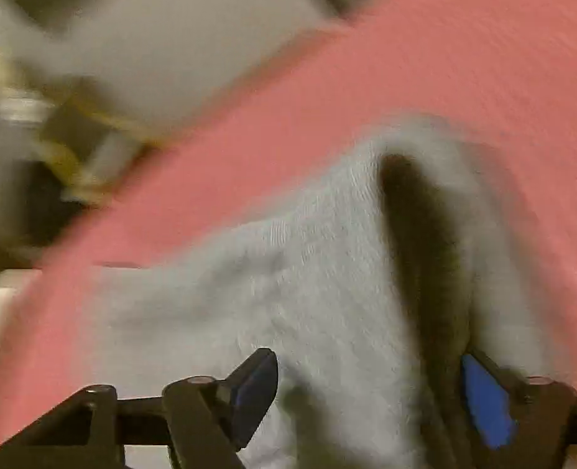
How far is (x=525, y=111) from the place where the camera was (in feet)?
0.783

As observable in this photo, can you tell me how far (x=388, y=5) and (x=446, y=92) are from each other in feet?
0.664

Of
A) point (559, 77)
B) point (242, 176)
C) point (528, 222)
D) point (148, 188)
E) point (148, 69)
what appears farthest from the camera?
point (148, 69)

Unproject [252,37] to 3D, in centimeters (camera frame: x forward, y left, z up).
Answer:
(170.0, 15.9, 76.4)

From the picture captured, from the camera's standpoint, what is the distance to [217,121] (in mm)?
553

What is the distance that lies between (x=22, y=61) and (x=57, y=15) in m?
0.284

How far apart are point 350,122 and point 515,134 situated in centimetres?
14.2

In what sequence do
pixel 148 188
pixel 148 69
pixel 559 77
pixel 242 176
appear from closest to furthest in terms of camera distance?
pixel 559 77
pixel 242 176
pixel 148 188
pixel 148 69

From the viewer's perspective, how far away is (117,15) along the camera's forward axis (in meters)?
1.627

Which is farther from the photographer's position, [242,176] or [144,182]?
[144,182]

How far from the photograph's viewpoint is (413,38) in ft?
1.189

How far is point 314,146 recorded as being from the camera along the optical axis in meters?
0.361

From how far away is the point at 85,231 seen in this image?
68.7 centimetres

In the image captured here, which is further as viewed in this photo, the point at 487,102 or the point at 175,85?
the point at 175,85

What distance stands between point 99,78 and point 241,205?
174.4 centimetres

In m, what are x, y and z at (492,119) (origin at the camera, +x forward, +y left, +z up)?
(0.253, -0.119, 0.070)

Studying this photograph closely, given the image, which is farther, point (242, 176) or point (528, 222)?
point (242, 176)

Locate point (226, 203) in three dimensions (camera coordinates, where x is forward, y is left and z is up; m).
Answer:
(0.404, 0.054, 0.027)

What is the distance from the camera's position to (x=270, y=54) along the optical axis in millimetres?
1754

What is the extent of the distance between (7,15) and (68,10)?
315 millimetres

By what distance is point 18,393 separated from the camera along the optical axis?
21.57 inches

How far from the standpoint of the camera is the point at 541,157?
215 millimetres

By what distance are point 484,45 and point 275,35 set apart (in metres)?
1.547
